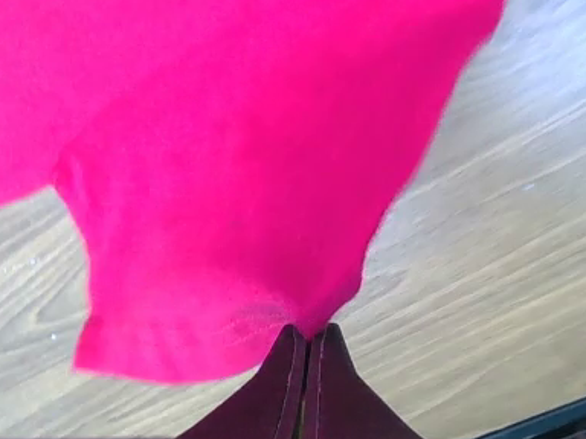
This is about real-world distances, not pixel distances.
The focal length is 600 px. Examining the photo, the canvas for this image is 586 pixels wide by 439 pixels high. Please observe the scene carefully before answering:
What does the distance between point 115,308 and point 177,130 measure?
105mm

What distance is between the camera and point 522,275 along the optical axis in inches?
10.70

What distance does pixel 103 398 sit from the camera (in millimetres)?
348

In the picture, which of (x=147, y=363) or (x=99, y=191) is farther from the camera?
(x=147, y=363)

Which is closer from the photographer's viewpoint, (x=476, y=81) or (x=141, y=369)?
(x=476, y=81)

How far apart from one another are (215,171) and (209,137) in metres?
0.015

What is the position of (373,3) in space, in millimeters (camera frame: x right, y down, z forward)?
(30, -81, 228)

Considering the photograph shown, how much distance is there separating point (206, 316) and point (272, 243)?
6.5 cm

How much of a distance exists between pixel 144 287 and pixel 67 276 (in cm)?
4.2

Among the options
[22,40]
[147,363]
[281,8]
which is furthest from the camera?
[147,363]

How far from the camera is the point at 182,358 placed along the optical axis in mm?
325

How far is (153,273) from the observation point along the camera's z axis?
29.8 centimetres

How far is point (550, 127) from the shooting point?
24.1cm

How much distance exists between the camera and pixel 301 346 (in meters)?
0.126

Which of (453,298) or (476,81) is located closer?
(476,81)

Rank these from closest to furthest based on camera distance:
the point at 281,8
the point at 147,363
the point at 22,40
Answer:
the point at 281,8, the point at 22,40, the point at 147,363

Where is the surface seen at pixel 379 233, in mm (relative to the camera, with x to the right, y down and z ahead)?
(40, 7, 274)

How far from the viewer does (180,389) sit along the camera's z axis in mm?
335

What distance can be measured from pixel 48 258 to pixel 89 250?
27 mm

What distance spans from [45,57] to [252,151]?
0.308 feet

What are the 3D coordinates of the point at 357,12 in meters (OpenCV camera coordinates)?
(0.025, -0.078, 0.231)

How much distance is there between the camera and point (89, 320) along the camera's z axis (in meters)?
0.323

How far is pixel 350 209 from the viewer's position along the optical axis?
0.258 meters
